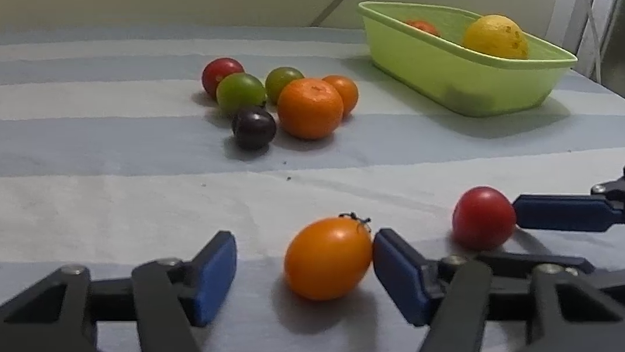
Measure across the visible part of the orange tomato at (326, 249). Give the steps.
Physical span ≈ 2.9 cm
Edge pixels: (320, 220), (336, 297)
Apparent span = √((336 − 320)² + (297 − 220)²) = 79 px
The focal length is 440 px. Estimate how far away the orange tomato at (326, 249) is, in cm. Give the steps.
Depth = focal length × physical span ÷ apparent span = 440 × 2.9 ÷ 79 = 16.2 cm
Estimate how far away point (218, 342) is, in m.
0.139
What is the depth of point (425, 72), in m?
0.344
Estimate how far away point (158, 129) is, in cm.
25.4
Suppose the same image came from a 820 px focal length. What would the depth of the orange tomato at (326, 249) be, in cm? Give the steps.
Depth = focal length × physical span ÷ apparent span = 820 × 2.9 ÷ 79 = 30.1 cm
